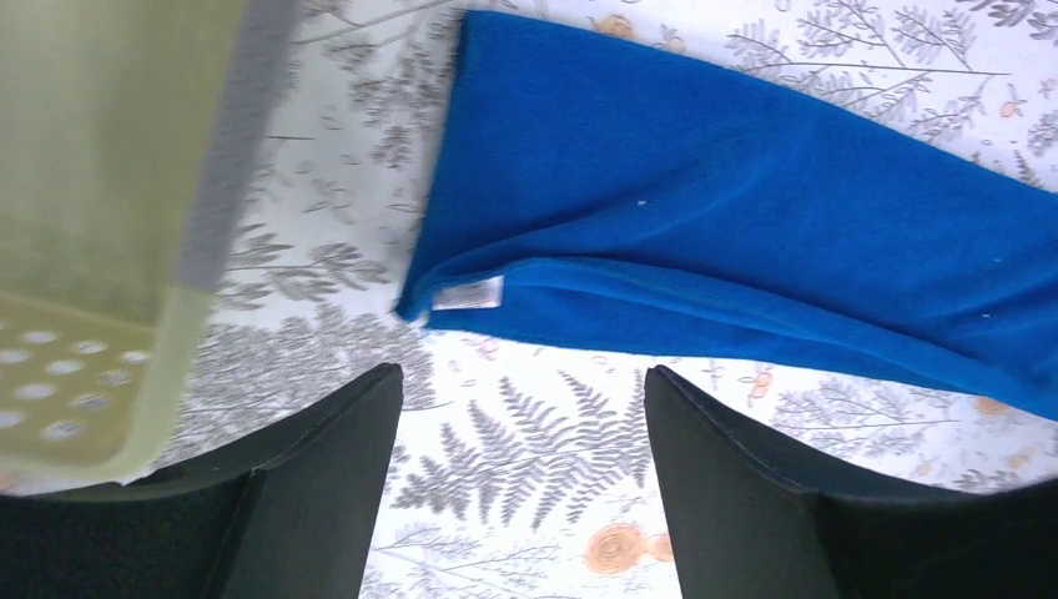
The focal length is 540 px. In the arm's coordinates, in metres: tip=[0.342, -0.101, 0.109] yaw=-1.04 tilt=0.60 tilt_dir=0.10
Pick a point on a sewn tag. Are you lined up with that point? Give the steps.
Sewn tag: at (475, 296)
Spot straight below the gripper: (467, 280)
Gap right in the picture ~ 0.005 m
Gap up in the picture ~ -0.010 m
Picture right, in the arm's axes = (cos(yaw), sin(yaw)) = (cos(-1.04), sin(-1.04)) = (0.506, -0.862)
Picture up, in the arm's axes = (-sin(yaw), cos(yaw)) = (0.862, 0.506)
Move = gap right * picture right + gap up * picture up = 0.005 * (0.506, -0.862) + (-0.010) * (0.862, 0.506) = (-0.006, -0.009) m
New position = tip + move = (0.342, -0.101) + (-0.006, -0.009) = (0.336, -0.110) m
Distance to move = sqrt((-0.006)**2 + (-0.009)**2) = 0.011 m
Lined up (within 0.02 m)? 0.011 < 0.02, so yes
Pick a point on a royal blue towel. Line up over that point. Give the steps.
Royal blue towel: at (699, 217)
Spot straight below the gripper: (467, 280)
Gap right in the picture ~ 0.114 m
Gap up in the picture ~ 0.022 m
Picture right, in the arm's axes = (cos(yaw), sin(yaw)) = (cos(-1.04), sin(-1.04)) = (0.506, -0.862)
Picture up, in the arm's axes = (-sin(yaw), cos(yaw)) = (0.862, 0.506)
Move = gap right * picture right + gap up * picture up = 0.114 * (0.506, -0.862) + 0.022 * (0.862, 0.506) = (0.077, -0.087) m
New position = tip + move = (0.342, -0.101) + (0.077, -0.087) = (0.419, -0.188) m
Distance to move = sqrt(0.077**2 + (-0.087)**2) = 0.116 m
Lined up before moving (within 0.02 m)? 0.116 >= 0.02, so no
